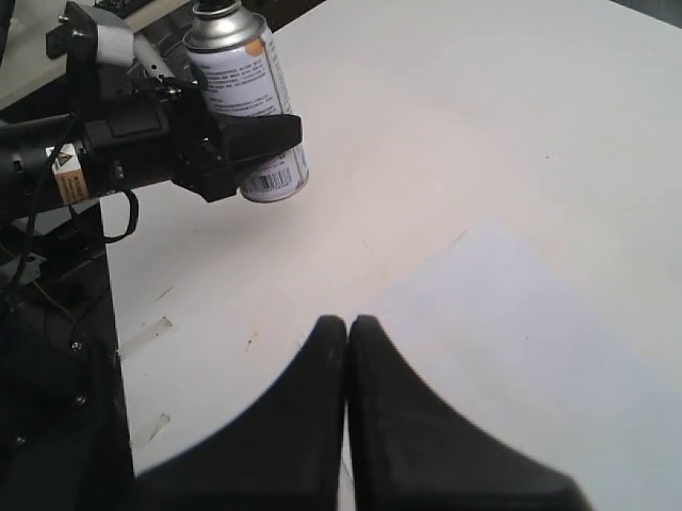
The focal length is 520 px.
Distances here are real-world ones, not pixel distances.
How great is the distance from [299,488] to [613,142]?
53.9 cm

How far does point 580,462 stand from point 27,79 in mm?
1481

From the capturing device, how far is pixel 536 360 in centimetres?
40.8

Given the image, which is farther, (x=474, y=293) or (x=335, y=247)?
(x=335, y=247)

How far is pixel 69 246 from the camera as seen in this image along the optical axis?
2.24m

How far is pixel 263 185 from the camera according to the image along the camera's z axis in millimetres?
422

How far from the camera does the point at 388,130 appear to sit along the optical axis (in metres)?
0.65

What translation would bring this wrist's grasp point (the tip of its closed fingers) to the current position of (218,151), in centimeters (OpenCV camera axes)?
(-8.4, -9.1, 23.6)

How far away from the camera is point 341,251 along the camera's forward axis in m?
0.56

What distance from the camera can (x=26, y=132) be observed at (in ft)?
1.08

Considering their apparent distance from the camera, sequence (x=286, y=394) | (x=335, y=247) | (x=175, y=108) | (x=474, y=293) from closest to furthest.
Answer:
(x=286, y=394) < (x=175, y=108) < (x=474, y=293) < (x=335, y=247)

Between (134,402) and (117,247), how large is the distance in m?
0.25

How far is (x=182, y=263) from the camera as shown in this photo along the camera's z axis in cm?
64.2

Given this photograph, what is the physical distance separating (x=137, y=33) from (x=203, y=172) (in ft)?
3.85

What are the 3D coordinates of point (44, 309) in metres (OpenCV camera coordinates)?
(-1.193, 0.298, 2.139)

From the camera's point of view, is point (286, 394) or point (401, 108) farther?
point (401, 108)

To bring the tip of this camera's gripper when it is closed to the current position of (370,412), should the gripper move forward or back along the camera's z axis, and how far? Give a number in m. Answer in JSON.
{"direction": "back", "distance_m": 0.044}

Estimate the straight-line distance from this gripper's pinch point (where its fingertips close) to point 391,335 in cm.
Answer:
35.6

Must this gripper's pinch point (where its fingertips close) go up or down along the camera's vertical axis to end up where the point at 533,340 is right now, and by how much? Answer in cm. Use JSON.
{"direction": "down", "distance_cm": 4.9}

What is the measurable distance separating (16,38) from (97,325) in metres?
1.02

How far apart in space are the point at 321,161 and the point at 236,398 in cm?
30.8

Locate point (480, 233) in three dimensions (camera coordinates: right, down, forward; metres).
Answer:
(0.133, -0.002, 0.500)

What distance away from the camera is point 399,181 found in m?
0.59

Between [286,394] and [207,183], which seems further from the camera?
[207,183]

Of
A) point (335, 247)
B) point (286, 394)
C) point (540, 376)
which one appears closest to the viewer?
point (286, 394)

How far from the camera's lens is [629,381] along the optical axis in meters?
0.38

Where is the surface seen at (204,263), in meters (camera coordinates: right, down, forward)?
(-0.162, 0.033, 0.627)
